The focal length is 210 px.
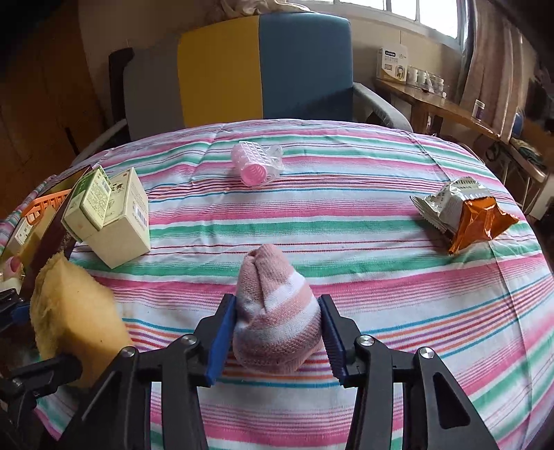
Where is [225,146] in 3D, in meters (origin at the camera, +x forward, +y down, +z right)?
(0.288, -0.143, -0.076)

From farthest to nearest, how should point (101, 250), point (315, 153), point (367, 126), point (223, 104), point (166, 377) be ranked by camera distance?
1. point (223, 104)
2. point (367, 126)
3. point (315, 153)
4. point (101, 250)
5. point (166, 377)

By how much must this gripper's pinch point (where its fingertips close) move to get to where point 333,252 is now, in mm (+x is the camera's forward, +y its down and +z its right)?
(33, -29, 43)

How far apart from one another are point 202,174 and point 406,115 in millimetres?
1095

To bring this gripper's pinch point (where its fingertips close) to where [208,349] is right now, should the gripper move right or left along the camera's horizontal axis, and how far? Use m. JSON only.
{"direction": "left", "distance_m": 0.025}

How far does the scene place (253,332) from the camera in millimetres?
88

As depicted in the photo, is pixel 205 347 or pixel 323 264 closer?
pixel 205 347

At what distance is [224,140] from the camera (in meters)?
0.304

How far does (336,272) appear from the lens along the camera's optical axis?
0.493ft

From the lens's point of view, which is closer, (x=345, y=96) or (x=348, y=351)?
(x=348, y=351)

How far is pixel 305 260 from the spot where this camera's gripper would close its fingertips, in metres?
0.043

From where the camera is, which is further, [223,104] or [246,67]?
[223,104]

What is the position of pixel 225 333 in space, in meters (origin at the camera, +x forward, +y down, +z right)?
(0.084, 0.039, -0.022)

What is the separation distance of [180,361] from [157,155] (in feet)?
1.152

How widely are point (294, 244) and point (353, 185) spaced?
104mm

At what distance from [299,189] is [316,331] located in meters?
0.156

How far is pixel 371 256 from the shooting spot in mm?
156

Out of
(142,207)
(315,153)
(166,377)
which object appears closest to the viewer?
(166,377)

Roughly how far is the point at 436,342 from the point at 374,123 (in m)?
1.193

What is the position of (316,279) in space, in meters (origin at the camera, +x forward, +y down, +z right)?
(0.148, 0.026, 0.028)

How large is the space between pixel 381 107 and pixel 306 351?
0.615 meters

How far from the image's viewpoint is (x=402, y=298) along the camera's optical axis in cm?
13.1

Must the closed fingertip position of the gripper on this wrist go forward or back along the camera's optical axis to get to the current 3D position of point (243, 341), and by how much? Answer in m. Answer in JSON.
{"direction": "back", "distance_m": 0.041}

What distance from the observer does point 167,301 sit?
0.141 meters

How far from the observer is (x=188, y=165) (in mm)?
261

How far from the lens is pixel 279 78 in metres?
0.647

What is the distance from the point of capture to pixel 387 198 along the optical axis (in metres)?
0.198
